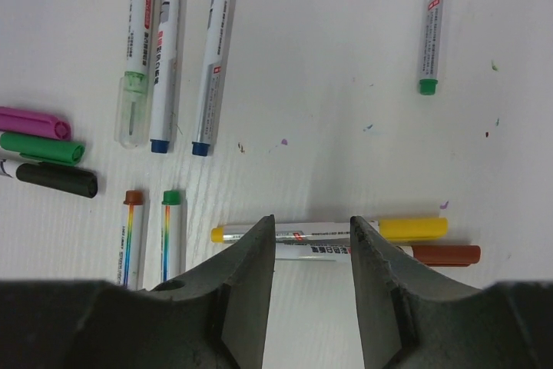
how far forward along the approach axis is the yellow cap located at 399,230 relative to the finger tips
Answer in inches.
Approximately 0.9 in.
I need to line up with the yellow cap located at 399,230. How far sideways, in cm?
Around 5.2 cm to the right.
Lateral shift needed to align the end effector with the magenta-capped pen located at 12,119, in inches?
It's 6.6 in to the left.
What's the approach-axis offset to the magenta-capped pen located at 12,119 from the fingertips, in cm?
I'd say 6.4 cm.
